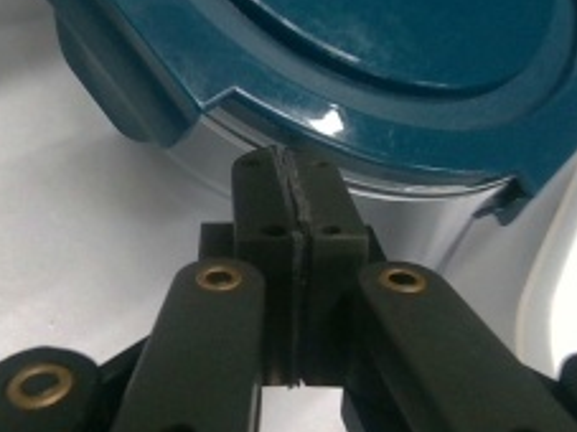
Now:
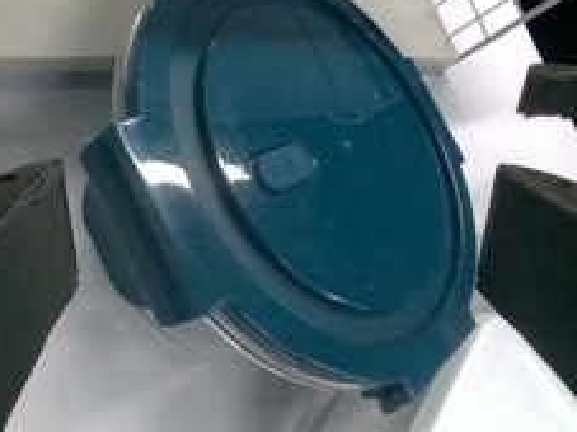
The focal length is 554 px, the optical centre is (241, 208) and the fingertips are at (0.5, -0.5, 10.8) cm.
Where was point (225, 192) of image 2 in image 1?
out of view
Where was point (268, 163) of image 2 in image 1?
out of view
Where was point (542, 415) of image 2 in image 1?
out of view
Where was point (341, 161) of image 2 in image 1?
out of view
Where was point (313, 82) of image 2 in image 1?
out of view
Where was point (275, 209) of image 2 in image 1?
out of view
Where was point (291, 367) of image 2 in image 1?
[348, 171]
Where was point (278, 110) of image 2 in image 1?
out of view
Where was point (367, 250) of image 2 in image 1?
[435, 17]
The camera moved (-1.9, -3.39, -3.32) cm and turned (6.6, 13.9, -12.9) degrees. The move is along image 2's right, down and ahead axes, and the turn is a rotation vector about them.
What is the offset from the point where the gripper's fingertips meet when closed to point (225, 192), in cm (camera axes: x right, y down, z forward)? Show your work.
Match in image 1: out of view, so can't triangulate
Depth ~ 14.2 cm
Right of the camera = (x - centre x) * depth / focal length = (225 - 241) * 14.2 / 554 = -0.4 cm
Down from the camera = (y - centre y) * depth / focal length = (192 - 208) * 14.2 / 554 = -0.4 cm
From the fingertips = (right, down, depth) - fingertips = (-0.4, -0.4, 14.2) - (0.5, -0.5, 10.8) = (-0.9, 0.1, 3.4) cm
Between the fingers? no
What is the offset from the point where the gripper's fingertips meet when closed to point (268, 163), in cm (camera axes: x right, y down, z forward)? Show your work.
Match in image 1: out of view, so can't triangulate
Depth ~ 15.3 cm
Right of the camera = (x - centre x) * depth / focal length = (268 - 241) * 15.3 / 554 = 0.7 cm
Down from the camera = (y - centre y) * depth / focal length = (163 - 208) * 15.3 / 554 = -1.2 cm
From the fingertips = (right, down, depth) - fingertips = (0.7, -1.2, 15.3) - (0.5, -0.5, 10.8) = (0.2, -0.7, 4.5) cm
Between the fingers? no
